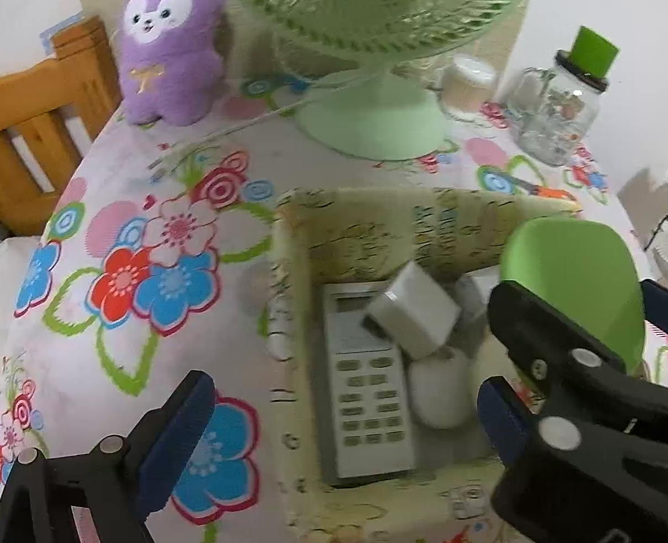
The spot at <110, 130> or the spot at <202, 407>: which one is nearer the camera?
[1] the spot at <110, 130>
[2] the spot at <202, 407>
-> 2
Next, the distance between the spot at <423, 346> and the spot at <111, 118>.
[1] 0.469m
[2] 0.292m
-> 1
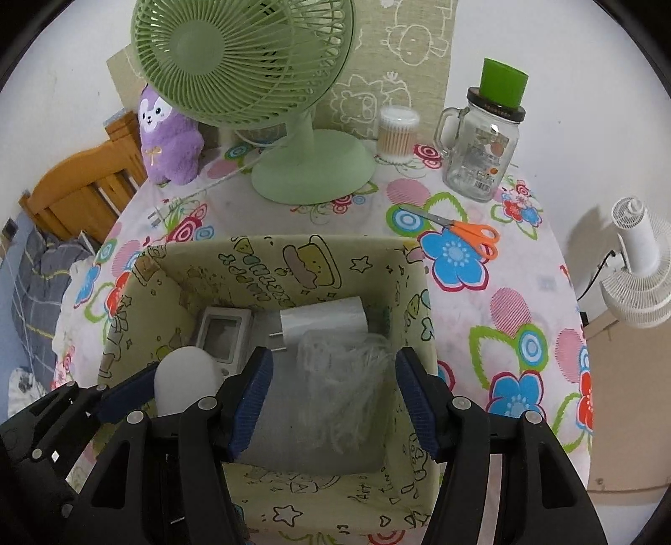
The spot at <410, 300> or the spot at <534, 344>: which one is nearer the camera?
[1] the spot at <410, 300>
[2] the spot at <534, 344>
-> 1
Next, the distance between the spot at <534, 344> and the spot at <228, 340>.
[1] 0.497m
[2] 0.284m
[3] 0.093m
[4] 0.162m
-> 2
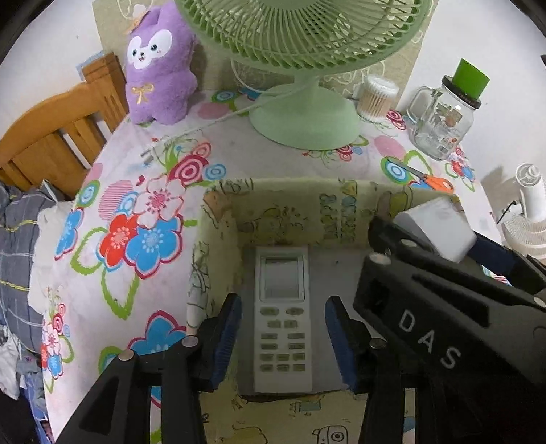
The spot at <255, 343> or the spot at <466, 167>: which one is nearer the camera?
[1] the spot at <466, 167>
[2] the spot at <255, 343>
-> 2
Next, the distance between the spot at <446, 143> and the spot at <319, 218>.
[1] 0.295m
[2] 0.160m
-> 1
